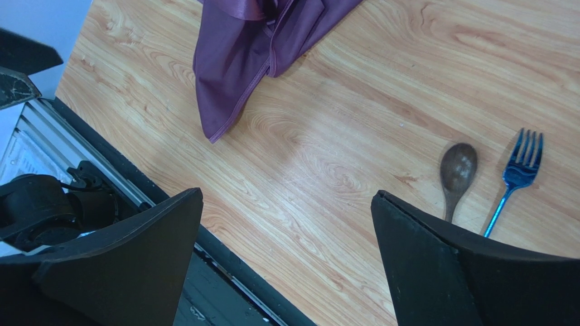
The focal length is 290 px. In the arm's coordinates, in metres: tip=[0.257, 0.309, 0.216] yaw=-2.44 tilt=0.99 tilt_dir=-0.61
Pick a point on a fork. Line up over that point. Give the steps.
Fork: pixel (520, 172)
Going straight down, the gripper lands at: (351, 186)
Gap right in the picture ≈ 0.158 m
Gap up in the picture ≈ 0.014 m
Picture right, in the arm's axes = (cos(yaw), sin(yaw)) = (cos(-2.44), sin(-2.44)) = (-0.764, -0.645)
Picture up, in the arm's axes = (-sin(yaw), cos(yaw)) = (0.645, -0.764)
Move = gap right · picture right + gap up · picture up = 0.158 · (-0.764, -0.645) + 0.014 · (0.645, -0.764) = (-0.112, -0.113) m
New position = tip + move = (0.257, 0.309) + (-0.112, -0.113) = (0.145, 0.196) m
Distance to move = √((-0.112)² + (-0.113)²) = 0.159 m
Lined up to begin with (within 0.02 m)? 0.159 ≥ 0.02, so no
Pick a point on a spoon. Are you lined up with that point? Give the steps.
Spoon: pixel (460, 157)
Going straight down, the gripper lands at: (351, 186)
Gap right in the picture ≈ 0.111 m
Gap up in the picture ≈ 0.029 m
Picture right, in the arm's axes = (cos(yaw), sin(yaw)) = (cos(-2.44), sin(-2.44)) = (-0.764, -0.645)
Picture up, in the arm's axes = (-sin(yaw), cos(yaw)) = (0.645, -0.764)
Move = gap right · picture right + gap up · picture up = 0.111 · (-0.764, -0.645) + 0.029 · (0.645, -0.764) = (-0.066, -0.094) m
New position = tip + move = (0.257, 0.309) + (-0.066, -0.094) = (0.191, 0.215) m
Distance to move = √((-0.066)² + (-0.094)²) = 0.115 m
Lined up (within 0.02 m)? 0.115 ≥ 0.02, so no
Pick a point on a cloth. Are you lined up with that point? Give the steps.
Cloth: pixel (258, 33)
Going straight down, the gripper lands at: (351, 186)
Gap right in the picture ≈ -0.107 m
Gap up in the picture ≈ 0.193 m
Picture right, in the arm's axes = (cos(yaw), sin(yaw)) = (cos(-2.44), sin(-2.44)) = (-0.764, -0.645)
Picture up, in the arm's axes = (-sin(yaw), cos(yaw)) = (0.645, -0.764)
Move = gap right · picture right + gap up · picture up = -0.107 · (-0.764, -0.645) + 0.193 · (0.645, -0.764) = (0.206, -0.078) m
New position = tip + move = (0.257, 0.309) + (0.206, -0.078) = (0.463, 0.231) m
Distance to move = √(0.206² + (-0.078)²) = 0.220 m
Lined up (within 0.02 m)? 0.220 ≥ 0.02, so no
